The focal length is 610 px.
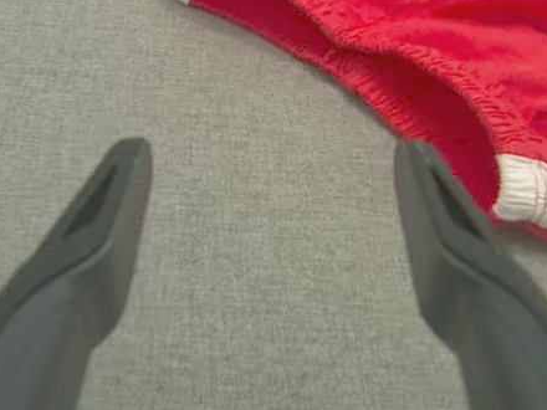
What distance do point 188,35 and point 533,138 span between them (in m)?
0.143

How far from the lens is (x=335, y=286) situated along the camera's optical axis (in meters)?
0.192

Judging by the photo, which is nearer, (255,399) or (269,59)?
(255,399)

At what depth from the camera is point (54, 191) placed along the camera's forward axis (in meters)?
0.191

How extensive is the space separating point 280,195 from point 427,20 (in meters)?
0.108

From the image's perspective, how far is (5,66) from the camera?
8.75 inches

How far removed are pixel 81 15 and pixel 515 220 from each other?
19.1 centimetres

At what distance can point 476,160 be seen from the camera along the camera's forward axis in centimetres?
21.8

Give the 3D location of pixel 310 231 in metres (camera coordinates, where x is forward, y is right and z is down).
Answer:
(0.202, 0.012, 0.009)

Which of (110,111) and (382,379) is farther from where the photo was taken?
(110,111)

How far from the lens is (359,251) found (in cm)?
20.1

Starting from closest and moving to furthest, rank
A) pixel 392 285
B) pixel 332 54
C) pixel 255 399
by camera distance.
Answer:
pixel 255 399 → pixel 392 285 → pixel 332 54

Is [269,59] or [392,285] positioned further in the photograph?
[269,59]

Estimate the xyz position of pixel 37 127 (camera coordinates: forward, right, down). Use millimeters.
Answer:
(206, -81, -27)

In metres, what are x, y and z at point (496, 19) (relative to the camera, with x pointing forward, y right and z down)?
(0.254, 0.096, -0.079)

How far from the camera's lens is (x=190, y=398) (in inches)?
6.49

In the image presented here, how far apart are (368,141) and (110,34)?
0.379ft

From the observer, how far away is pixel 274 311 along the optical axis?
0.183 meters

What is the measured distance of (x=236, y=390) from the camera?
168mm

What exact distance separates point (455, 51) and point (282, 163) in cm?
8.8

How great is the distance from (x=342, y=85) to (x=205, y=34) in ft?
0.207

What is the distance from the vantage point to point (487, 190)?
21.3cm

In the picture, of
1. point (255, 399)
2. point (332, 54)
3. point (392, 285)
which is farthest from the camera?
point (332, 54)
